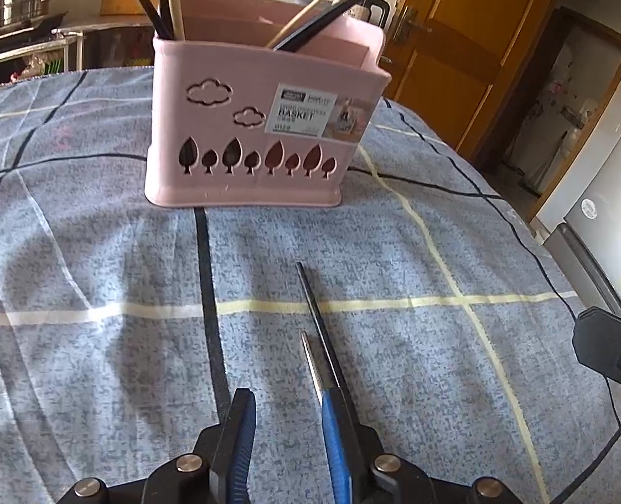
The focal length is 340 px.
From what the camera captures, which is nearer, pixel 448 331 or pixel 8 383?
pixel 8 383

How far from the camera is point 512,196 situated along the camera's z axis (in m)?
2.847

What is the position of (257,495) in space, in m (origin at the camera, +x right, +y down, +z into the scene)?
(-0.020, 0.092, 0.104)

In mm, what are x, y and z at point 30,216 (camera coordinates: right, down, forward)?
(-179, -33, 166)

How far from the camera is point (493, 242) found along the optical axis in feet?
1.009

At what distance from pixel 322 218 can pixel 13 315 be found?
20.4 centimetres

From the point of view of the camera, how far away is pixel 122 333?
13.4 cm

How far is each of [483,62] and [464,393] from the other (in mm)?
1742

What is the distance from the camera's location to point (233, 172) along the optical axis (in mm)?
218

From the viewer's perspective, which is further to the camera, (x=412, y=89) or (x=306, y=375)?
(x=412, y=89)

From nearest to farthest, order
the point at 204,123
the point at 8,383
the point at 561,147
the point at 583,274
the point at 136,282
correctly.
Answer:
1. the point at 8,383
2. the point at 136,282
3. the point at 204,123
4. the point at 583,274
5. the point at 561,147

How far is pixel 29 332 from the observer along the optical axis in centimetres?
11.7

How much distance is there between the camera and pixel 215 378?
136 millimetres

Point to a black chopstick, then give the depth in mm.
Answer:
(318, 322), 172 mm

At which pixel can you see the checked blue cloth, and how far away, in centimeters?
(47, 266), 14.6 centimeters

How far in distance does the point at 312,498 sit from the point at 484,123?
197.3cm

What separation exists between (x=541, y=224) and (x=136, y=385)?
3.055m

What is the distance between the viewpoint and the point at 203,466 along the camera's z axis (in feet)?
0.223

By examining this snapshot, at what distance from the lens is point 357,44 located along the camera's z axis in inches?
8.53

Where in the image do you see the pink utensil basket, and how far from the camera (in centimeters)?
(265,123), 19.8 centimeters
